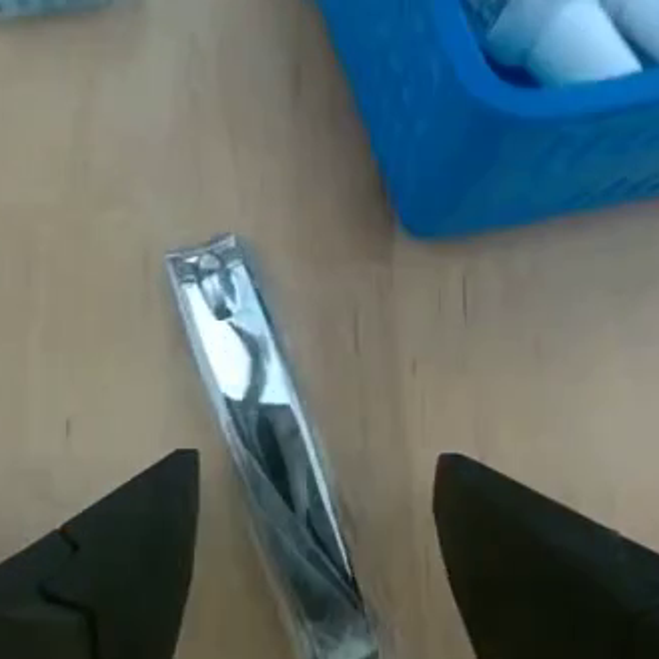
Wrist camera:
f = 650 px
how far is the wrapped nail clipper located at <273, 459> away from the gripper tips The wrapped nail clipper located at <273, 459> sits 10 mm from the gripper's fingertips.
